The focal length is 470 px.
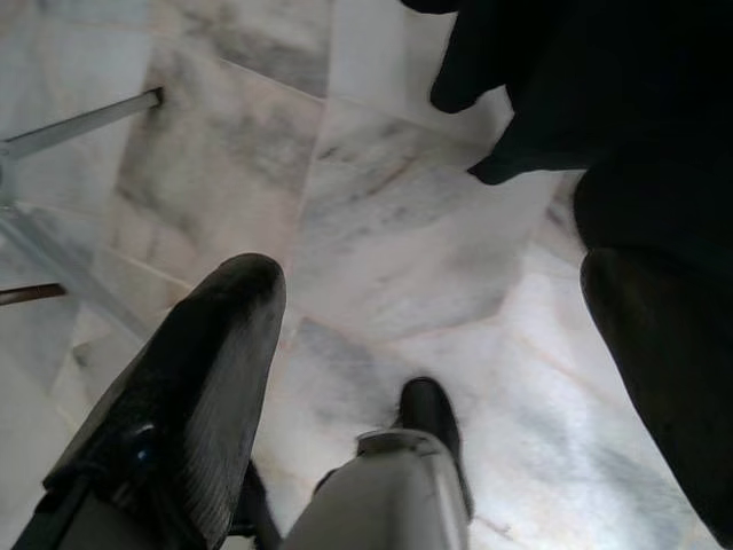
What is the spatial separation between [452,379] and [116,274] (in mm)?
519

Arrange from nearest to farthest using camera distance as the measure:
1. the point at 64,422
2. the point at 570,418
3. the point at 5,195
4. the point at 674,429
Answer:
the point at 674,429, the point at 5,195, the point at 570,418, the point at 64,422

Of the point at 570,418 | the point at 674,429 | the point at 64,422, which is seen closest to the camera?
the point at 674,429

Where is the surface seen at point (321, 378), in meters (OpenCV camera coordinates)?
(-0.059, 0.146, 0.617)

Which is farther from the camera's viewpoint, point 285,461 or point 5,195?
point 285,461

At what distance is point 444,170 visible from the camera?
24.17 inches

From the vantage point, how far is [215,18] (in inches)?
28.12

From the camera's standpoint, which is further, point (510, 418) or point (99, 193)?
point (99, 193)

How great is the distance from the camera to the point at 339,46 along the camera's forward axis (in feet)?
2.170

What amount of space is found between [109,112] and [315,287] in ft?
1.181

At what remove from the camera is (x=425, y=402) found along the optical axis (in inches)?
22.05

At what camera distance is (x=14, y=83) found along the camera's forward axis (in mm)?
821

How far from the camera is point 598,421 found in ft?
1.801

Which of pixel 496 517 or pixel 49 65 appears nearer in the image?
pixel 496 517

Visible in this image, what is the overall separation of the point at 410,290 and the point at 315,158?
9.07 inches

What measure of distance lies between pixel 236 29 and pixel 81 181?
35.1 cm

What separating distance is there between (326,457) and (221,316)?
1.927ft

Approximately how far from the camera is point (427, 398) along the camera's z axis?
0.566 metres

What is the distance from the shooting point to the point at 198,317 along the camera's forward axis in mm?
68

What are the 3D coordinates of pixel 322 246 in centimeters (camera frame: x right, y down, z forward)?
(-6.0, -3.2, 63.6)

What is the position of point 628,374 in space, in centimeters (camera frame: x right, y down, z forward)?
(4.8, 1.9, 8.4)

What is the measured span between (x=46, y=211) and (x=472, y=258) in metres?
0.687

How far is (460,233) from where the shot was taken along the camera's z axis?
0.602 meters
